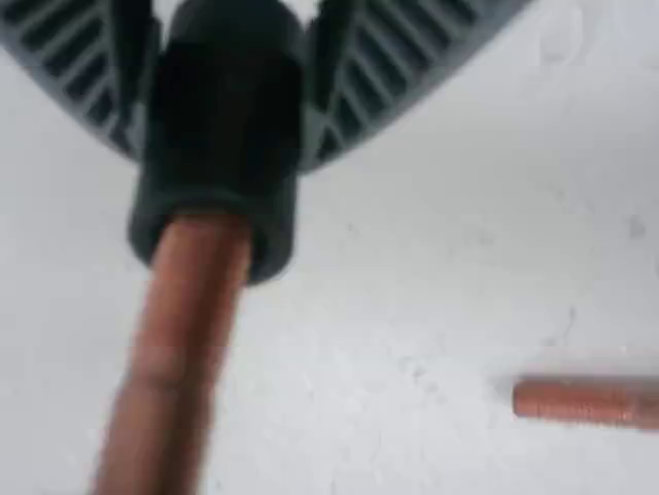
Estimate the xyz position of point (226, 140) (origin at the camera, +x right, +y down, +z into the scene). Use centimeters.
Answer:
(-1.5, -1.4, 6.0)

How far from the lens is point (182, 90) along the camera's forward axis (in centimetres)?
6.5

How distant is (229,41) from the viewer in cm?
6.8

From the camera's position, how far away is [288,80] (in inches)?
2.74

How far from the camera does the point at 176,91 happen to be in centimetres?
6.5

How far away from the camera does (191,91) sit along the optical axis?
0.06m

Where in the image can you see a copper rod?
[587, 401]

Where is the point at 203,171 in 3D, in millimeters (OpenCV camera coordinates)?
(-17, -10, 58)

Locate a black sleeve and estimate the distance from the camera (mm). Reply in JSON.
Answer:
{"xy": [221, 165], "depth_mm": 59}

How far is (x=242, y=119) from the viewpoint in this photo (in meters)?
0.06

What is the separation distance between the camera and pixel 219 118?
6.2 cm

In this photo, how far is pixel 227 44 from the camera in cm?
6.7
